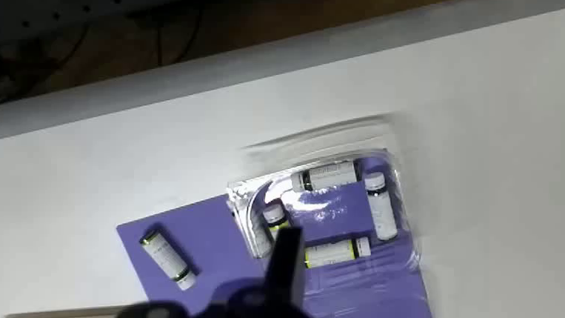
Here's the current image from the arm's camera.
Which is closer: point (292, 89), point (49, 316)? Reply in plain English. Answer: Point (292, 89) and point (49, 316) differ in depth, and the closer of them is point (292, 89).
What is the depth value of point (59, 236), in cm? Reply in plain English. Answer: Point (59, 236) sits 67.2 cm from the camera.
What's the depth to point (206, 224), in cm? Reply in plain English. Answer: Relative to the camera, point (206, 224) sits at a depth of 65.4 cm.
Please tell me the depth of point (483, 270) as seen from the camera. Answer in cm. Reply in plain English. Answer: The scene depth at point (483, 270) is 64.8 cm.
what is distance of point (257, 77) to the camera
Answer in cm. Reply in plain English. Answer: In this image, the depth of point (257, 77) is roughly 60.9 cm.
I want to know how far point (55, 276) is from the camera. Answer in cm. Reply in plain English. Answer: From the lens, point (55, 276) is about 68.7 cm away.
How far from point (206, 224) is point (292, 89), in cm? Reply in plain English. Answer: The Euclidean distance from point (292, 89) to point (206, 224) measures 19.0 cm.
